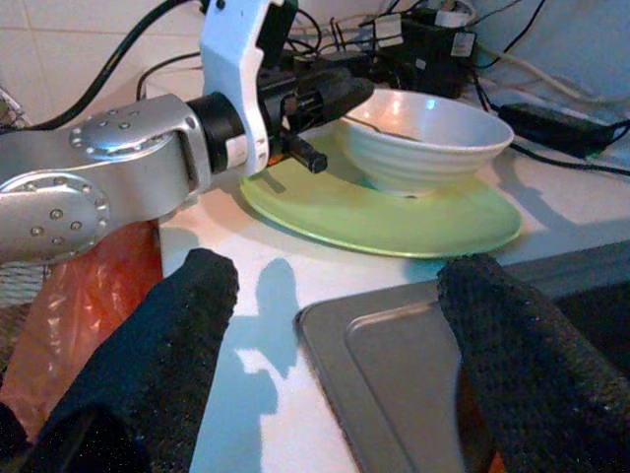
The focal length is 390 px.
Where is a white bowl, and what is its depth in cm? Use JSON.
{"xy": [460, 137], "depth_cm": 35.7}
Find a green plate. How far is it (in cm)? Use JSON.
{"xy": [331, 206], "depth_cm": 32.1}
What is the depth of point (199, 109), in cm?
23.2
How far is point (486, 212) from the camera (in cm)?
32.5
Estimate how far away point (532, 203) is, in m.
0.366
